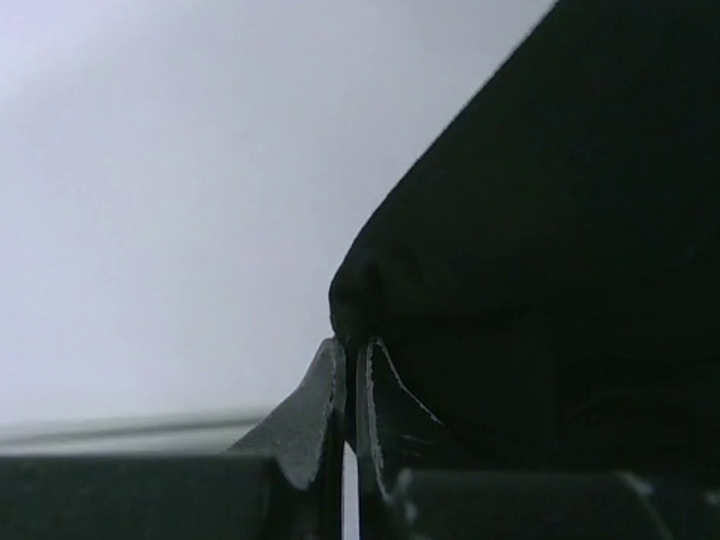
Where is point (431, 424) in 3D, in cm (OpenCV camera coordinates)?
(1.1, 2.3, 8.8)

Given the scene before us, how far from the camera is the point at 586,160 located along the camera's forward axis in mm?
208

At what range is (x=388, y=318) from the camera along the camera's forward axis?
18.6 centimetres

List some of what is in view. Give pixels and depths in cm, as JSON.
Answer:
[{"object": "dark cloth", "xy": [620, 211], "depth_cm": 21.1}]

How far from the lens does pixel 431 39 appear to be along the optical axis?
1.151 ft

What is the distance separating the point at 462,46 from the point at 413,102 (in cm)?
4.4

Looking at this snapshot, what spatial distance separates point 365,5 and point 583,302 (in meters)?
0.208

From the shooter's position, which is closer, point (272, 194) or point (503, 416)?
point (503, 416)

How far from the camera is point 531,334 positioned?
0.208 metres

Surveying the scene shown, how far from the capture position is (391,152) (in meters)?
0.396

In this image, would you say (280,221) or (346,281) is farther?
(280,221)

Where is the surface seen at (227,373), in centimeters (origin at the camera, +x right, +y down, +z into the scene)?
(-11.2, 8.7, 49.3)

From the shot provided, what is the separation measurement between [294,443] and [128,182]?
317mm

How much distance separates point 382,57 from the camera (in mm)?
349

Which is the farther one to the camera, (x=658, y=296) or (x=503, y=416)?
(x=658, y=296)

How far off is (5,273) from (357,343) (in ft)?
1.102

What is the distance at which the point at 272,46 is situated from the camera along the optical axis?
32.6 centimetres

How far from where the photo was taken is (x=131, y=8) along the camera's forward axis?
0.295m
